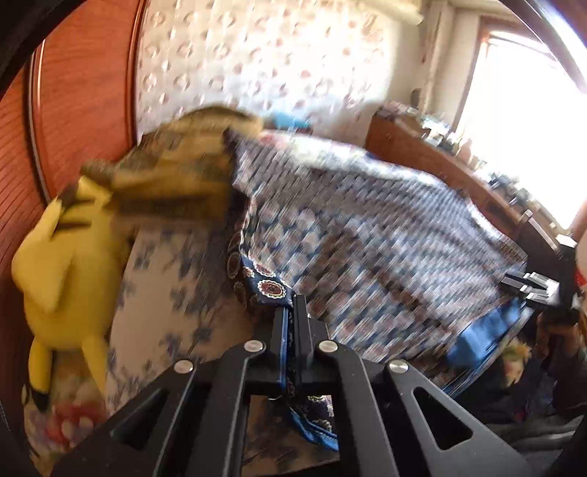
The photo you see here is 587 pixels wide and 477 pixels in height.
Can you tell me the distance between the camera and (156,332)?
0.135 meters

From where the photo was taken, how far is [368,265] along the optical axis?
221 mm

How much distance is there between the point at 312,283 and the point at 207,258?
0.317ft

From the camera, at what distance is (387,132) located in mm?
1861

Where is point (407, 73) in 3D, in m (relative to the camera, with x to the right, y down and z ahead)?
(1.244, -1.838, 1.667)

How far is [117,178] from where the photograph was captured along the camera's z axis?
0.174m

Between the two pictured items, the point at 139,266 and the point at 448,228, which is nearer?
the point at 139,266

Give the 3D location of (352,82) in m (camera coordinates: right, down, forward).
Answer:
(0.586, -1.545, 1.699)

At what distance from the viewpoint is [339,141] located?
2.141m

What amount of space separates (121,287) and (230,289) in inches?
3.90

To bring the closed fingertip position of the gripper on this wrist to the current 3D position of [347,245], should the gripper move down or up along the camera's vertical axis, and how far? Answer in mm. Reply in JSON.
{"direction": "up", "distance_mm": 33}

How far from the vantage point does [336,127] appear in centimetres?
202.3

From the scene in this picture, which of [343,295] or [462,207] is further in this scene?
[462,207]

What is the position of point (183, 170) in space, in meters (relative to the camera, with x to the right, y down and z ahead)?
(-0.106, -0.073, 0.197)

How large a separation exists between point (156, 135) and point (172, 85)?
71.95 inches

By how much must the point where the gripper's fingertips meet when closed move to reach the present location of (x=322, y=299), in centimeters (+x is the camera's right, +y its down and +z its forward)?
(2.6, 1.1, 4.9)

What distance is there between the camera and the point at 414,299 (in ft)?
0.650

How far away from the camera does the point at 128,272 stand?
0.164m

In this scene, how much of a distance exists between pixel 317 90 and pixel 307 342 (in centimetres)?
223.2

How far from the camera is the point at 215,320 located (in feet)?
0.509

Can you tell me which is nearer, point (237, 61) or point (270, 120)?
point (237, 61)

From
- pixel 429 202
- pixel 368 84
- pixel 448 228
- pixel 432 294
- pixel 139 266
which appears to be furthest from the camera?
pixel 368 84

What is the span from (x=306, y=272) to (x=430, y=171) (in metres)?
1.733

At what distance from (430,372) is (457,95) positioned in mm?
2337

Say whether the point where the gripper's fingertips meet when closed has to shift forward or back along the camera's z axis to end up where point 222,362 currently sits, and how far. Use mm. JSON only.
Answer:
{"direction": "back", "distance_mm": 65}

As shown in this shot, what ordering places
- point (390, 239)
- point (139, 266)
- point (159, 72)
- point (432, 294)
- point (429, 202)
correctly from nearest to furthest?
1. point (139, 266)
2. point (432, 294)
3. point (390, 239)
4. point (429, 202)
5. point (159, 72)

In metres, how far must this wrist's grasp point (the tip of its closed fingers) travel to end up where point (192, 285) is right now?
0.092
